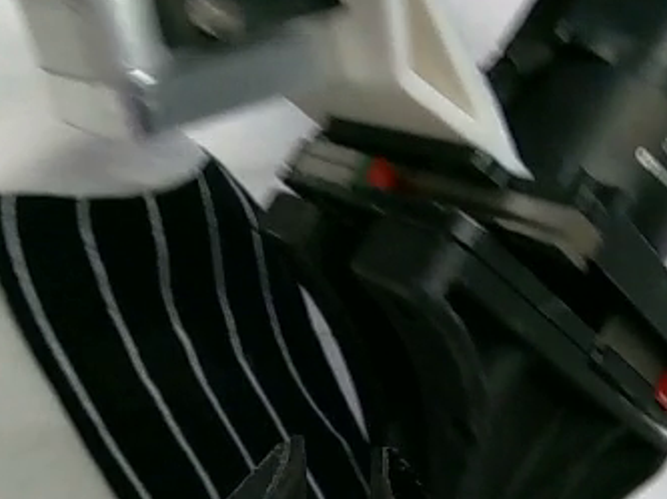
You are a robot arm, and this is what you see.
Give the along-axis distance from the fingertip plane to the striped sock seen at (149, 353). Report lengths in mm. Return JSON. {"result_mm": 52}
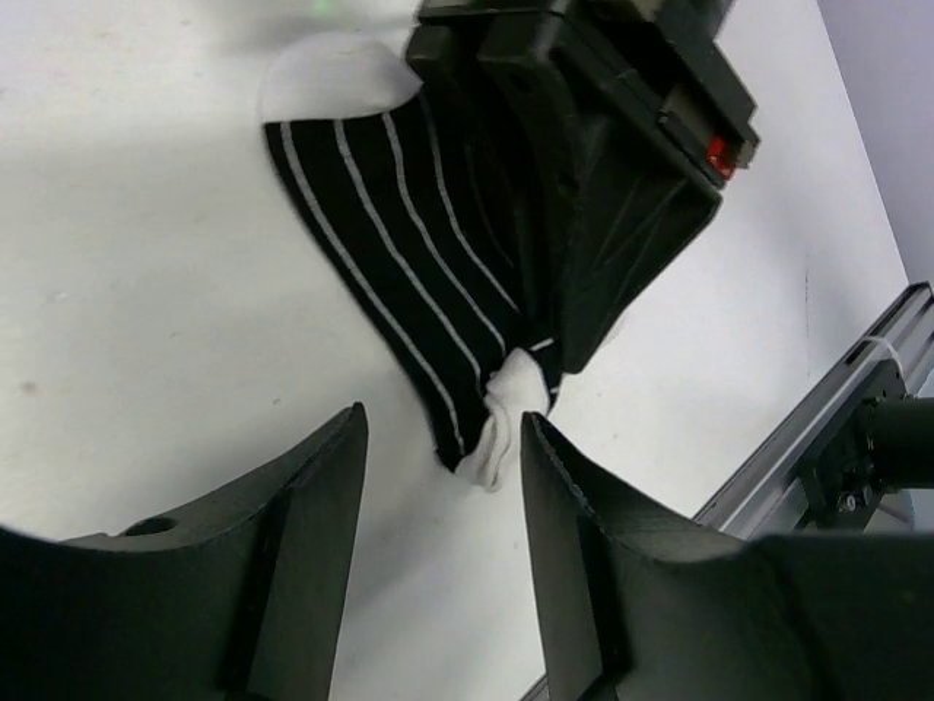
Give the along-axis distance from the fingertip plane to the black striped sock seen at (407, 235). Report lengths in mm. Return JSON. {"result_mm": 83}
